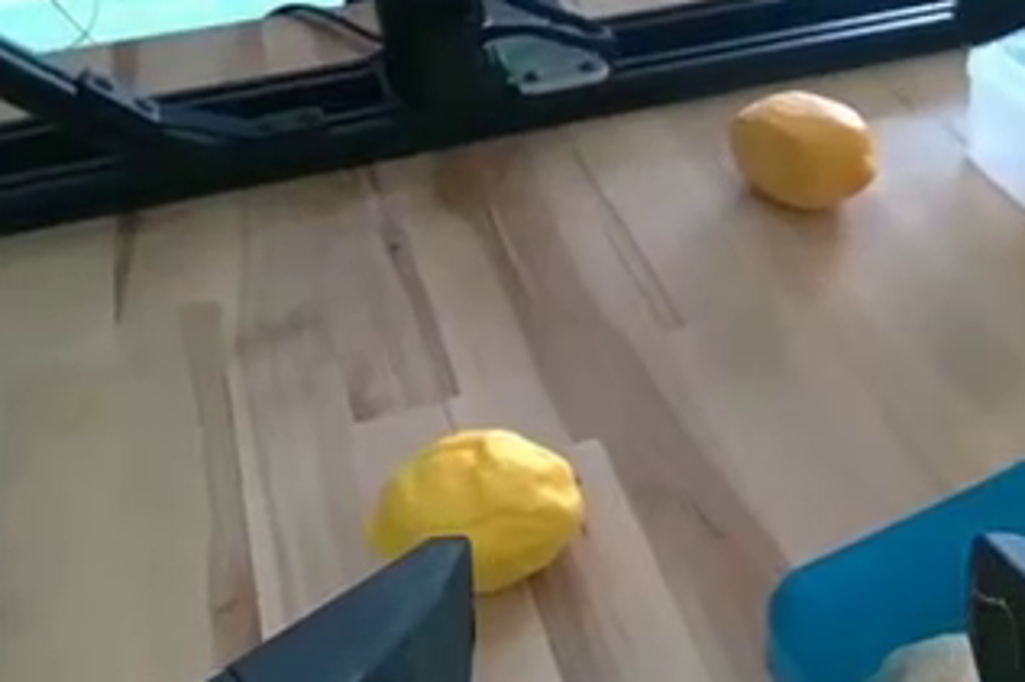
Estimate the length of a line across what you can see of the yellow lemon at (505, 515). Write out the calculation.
Actual size ≈ 6.0 cm
Edges: (395, 474), (571, 540)
Size in pixels = √((571 − 395)² + (540 − 474)²) = 188 px
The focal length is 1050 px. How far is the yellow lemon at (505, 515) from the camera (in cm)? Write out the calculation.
Distance from the camera = focal length × actual size / size in pixels = 1050 × 6.0 / 188 = 33.5 cm
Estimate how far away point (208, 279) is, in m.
0.470
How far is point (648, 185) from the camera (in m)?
0.521
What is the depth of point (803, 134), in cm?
47.9
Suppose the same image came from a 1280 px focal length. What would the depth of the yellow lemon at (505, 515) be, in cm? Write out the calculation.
Distance from the camera = focal length × actual size / size in pixels = 1280 × 6.0 / 188 = 40.9 cm
